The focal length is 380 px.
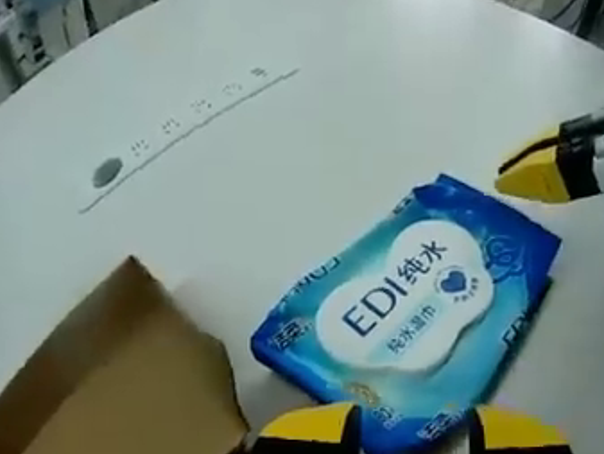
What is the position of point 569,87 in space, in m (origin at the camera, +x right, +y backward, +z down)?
(0.326, -0.368, -0.186)

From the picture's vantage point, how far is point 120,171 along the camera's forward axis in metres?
0.371

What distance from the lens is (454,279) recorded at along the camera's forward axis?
0.645 ft

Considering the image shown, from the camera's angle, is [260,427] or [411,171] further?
[411,171]

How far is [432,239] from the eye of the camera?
21.7cm

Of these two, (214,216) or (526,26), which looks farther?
(526,26)

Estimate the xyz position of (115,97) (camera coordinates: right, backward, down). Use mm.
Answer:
(-281, -477, -177)

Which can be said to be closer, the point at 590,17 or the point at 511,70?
the point at 511,70

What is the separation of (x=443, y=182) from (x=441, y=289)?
8.4 centimetres

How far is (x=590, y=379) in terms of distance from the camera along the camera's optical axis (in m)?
0.178

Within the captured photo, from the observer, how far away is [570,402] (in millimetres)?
174

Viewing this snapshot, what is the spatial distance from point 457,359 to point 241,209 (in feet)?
0.673

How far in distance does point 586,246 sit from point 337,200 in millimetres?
207

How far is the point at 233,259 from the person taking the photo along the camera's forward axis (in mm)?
282

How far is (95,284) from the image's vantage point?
29.0cm

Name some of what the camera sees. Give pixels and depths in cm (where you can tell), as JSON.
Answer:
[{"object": "open brown cardboard shoe box", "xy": [92, 449]}, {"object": "round white table", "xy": [273, 142], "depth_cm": 35.4}]

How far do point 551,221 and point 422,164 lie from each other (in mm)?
121

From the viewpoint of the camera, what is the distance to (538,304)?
0.707 feet
